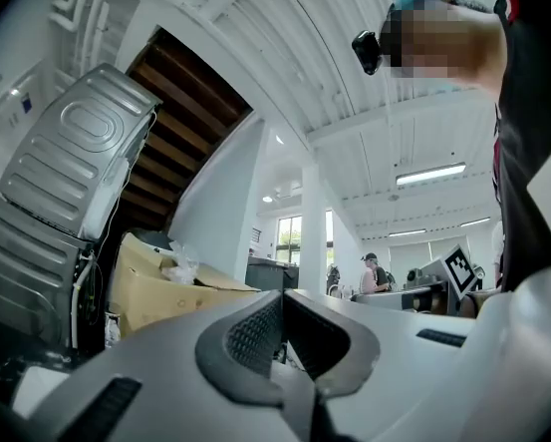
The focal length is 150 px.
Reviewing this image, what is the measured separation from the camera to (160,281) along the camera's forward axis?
39.8cm

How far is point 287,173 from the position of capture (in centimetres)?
276.9

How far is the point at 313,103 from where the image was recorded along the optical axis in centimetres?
144.1

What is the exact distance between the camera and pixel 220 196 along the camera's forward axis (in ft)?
4.519

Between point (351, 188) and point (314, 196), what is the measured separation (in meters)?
1.579

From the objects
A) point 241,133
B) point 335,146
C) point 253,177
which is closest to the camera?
point 253,177

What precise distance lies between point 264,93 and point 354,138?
1.349m

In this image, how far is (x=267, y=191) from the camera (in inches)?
134.48

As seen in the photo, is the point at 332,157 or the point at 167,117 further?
the point at 332,157

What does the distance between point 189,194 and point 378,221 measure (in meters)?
4.997

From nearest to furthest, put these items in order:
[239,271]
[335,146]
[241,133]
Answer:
1. [239,271]
2. [241,133]
3. [335,146]

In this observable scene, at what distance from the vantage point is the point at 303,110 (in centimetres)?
154.6

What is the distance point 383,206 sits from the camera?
3.341 meters

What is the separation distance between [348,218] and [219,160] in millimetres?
3452

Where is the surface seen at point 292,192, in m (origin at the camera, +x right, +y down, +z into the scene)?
(0.376, -0.644, 3.286)

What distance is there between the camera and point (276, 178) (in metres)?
2.939

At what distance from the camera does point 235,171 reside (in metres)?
1.389

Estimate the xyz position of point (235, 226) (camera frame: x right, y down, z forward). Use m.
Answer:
(-0.284, 0.043, 1.051)

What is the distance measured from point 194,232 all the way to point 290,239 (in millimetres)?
2623

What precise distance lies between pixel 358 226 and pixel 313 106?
420.4cm

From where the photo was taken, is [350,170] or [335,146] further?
[350,170]

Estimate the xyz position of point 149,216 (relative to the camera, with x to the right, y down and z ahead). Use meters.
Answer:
(-1.866, -0.070, 1.864)

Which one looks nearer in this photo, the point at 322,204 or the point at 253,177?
the point at 253,177
